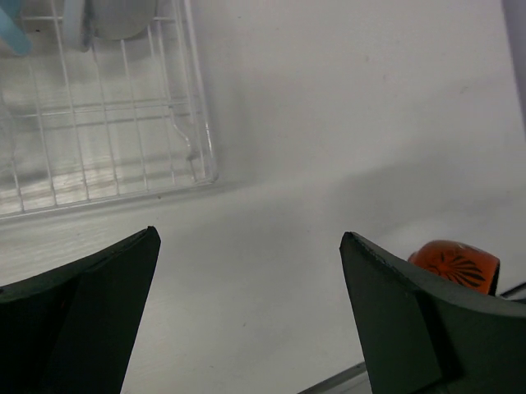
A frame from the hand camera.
1. In this image, how far are the gripper's fingertips from the light blue mug @ 13,34?
A: 37.4 centimeters
B: 58.5 centimeters
C: 23.9 centimeters
C
